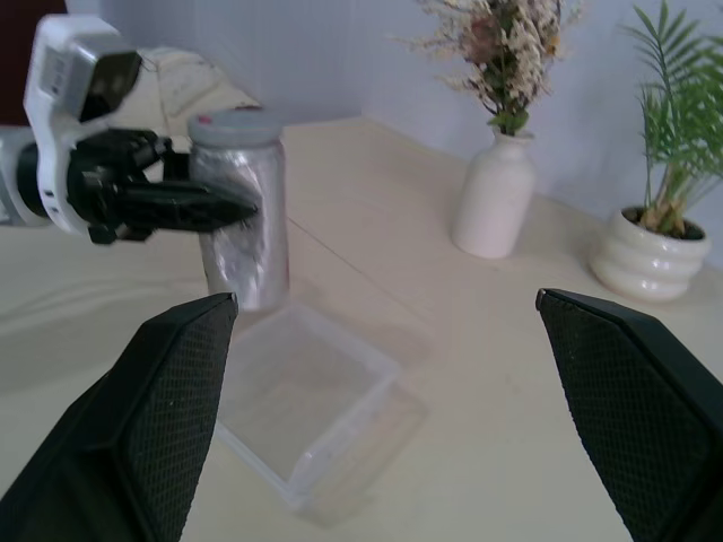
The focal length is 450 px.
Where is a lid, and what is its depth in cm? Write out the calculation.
Position in the image: (224, 129)
Edges: (189, 131), (280, 125)
Size in pixels = sqrt((280 - 189)^2 + (131 - 125)^2) = 91 px
Real size ≈ 5.1 cm
Depth = focal length * real size / size in pixels = 450 * 5.1 / 91 = 25.2 cm
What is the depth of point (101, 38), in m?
0.226
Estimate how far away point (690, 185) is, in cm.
43.9
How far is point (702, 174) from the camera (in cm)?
42.4
